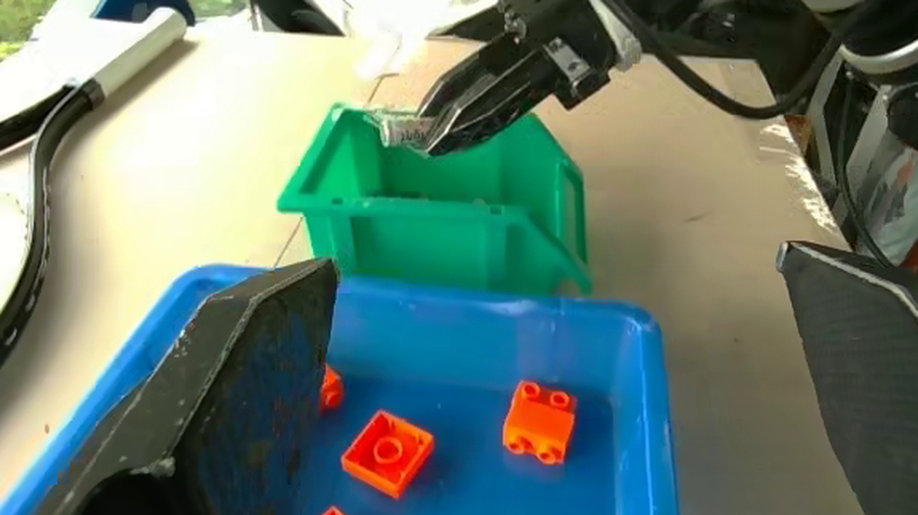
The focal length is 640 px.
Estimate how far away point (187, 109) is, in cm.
57.3
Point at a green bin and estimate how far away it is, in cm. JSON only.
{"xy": [489, 217], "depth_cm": 31.1}
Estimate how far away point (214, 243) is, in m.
0.426
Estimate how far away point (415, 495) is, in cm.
27.8
